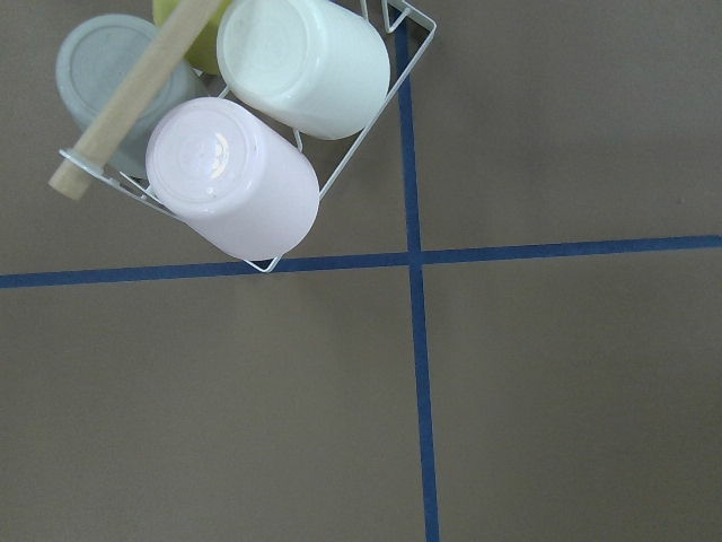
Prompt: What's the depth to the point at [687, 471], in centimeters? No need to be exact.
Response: 39 cm.

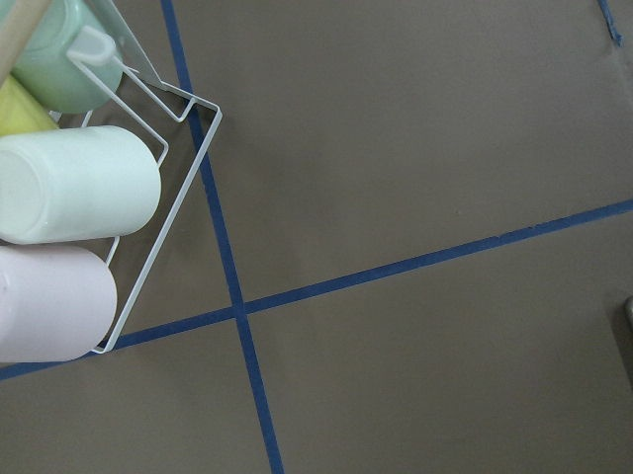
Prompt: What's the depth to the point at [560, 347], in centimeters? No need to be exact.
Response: 40 cm.

